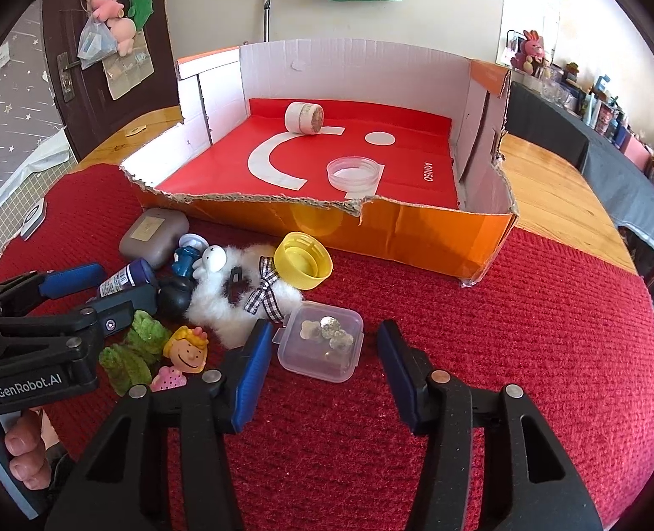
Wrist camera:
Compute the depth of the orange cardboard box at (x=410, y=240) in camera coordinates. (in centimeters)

11.9 cm

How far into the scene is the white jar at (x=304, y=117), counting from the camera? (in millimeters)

234 mm

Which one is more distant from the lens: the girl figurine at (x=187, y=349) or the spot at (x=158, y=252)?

the spot at (x=158, y=252)

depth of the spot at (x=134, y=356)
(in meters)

0.094 m

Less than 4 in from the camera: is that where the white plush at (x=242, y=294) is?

no

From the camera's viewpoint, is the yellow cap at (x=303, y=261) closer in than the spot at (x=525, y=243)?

yes

